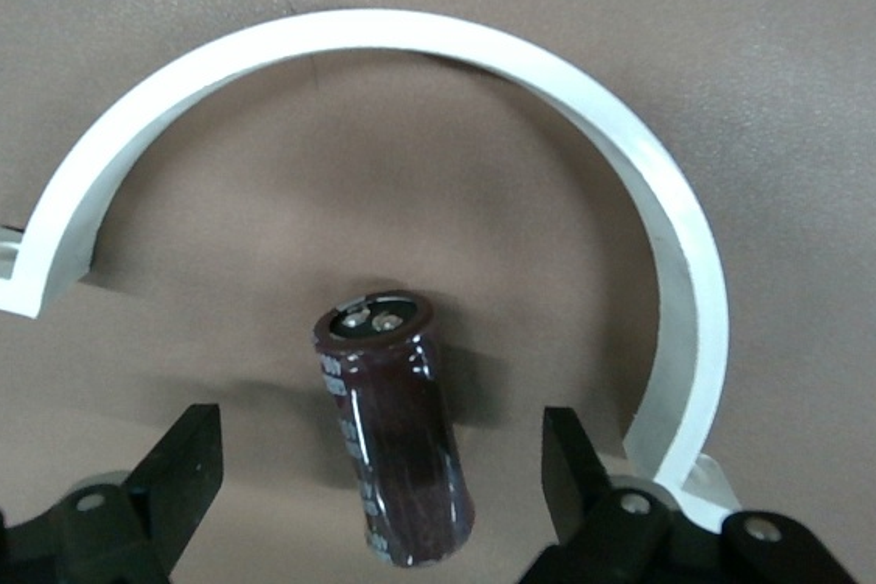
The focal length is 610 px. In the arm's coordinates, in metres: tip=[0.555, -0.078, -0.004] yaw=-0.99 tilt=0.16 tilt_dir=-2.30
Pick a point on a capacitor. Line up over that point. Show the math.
Capacitor: pixel (395, 424)
Where the gripper would land: (381, 445)
Gap right in the image ≈ 0.005 m
Gap up in the image ≈ 0.022 m
Image right, in the arm's axes = (cos(yaw), sin(yaw)) = (cos(-0.99), sin(-0.99)) = (0.549, -0.836)
Image up, in the arm's axes = (-sin(yaw), cos(yaw)) = (0.836, 0.549)
Move = gap right × image right + gap up × image up = 0.005 × (0.549, -0.836) + 0.022 × (0.836, 0.549) = (0.021, 0.008) m
Target = tip + move = (0.555, -0.078) + (0.021, 0.008) = (0.576, -0.070) m
Distance to move = √(0.021² + 0.008²) = 0.022 m
Lined up to begin with (within 0.02 m)? 0.022 ≥ 0.02, so no
